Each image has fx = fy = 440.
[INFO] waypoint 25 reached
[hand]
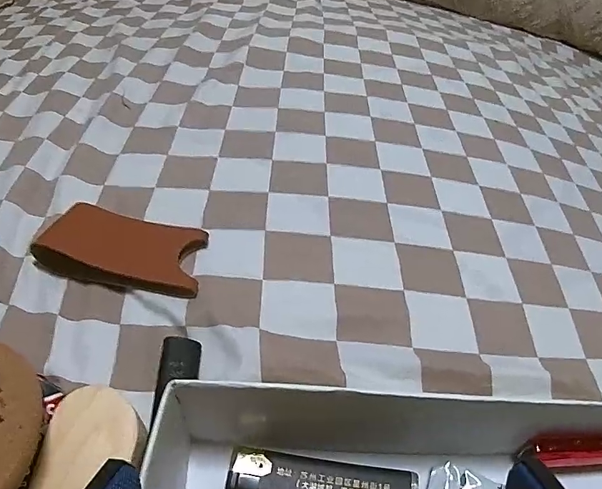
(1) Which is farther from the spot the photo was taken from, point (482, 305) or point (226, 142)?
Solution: That would be point (226, 142).
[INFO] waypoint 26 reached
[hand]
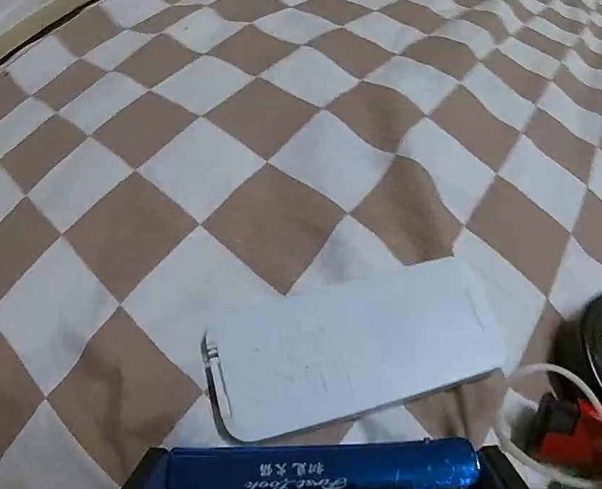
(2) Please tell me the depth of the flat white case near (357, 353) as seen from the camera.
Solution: Looks like 12.1 centimetres.
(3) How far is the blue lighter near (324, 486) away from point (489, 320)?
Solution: That's roughly 7.3 centimetres.
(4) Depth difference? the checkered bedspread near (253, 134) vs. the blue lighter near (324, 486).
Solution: It's 8.6 centimetres farther away.
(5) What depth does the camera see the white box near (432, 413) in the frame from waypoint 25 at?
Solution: About 15.4 centimetres.
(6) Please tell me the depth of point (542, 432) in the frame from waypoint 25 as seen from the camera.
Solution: It's about 16.2 centimetres away.
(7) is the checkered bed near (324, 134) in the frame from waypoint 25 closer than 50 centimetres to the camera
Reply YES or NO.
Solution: YES
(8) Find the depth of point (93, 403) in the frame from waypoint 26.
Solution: It's roughly 11.4 centimetres from the lens.
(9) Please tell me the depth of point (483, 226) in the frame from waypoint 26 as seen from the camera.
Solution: Somewhere near 15.9 centimetres.
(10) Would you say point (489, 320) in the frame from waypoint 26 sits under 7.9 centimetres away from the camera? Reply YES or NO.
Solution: NO
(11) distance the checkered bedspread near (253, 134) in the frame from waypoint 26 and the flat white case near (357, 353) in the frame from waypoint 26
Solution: They're about 10.3 centimetres apart.
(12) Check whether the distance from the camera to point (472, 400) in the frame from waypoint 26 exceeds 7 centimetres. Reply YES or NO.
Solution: YES
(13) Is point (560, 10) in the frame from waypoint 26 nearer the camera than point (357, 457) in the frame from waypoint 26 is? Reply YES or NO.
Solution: NO
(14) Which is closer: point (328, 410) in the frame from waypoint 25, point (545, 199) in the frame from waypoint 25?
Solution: Going with point (328, 410) in the frame from waypoint 25.
